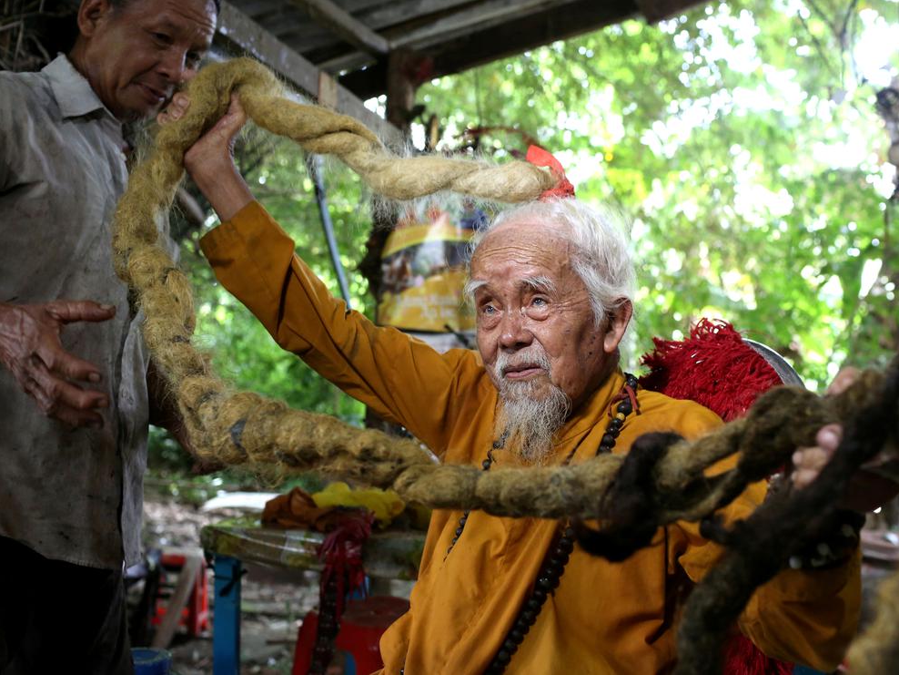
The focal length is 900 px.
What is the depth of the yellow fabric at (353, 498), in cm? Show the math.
Endpoints: (315, 492), (400, 514)
Actual size ≈ 31.3 cm
Size in the image = √((400 - 315)² + (514 - 492)²) = 88 px
Depth = focal length · actual size / size in the image = 900 · 31.3 / 88 = 320.1 cm
